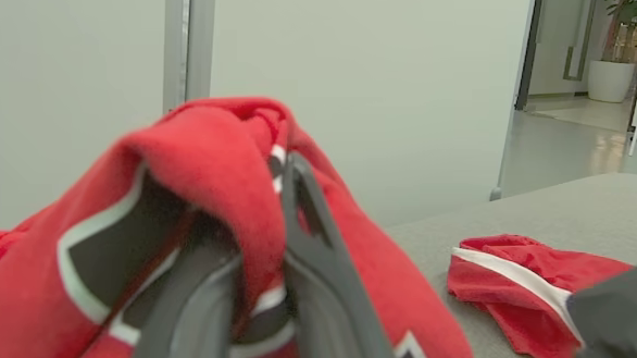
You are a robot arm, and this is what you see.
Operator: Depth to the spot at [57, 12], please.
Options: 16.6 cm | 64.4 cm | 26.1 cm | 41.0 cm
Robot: 64.4 cm
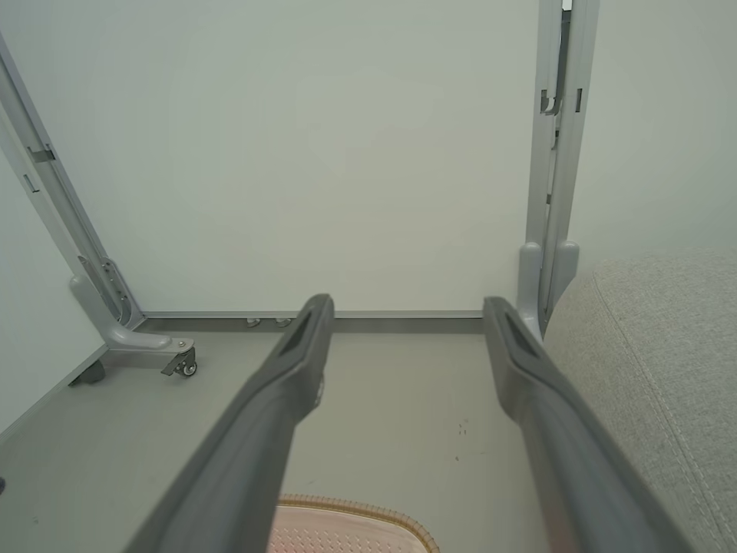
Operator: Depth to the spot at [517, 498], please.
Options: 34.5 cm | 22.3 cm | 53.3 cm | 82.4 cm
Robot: 53.3 cm
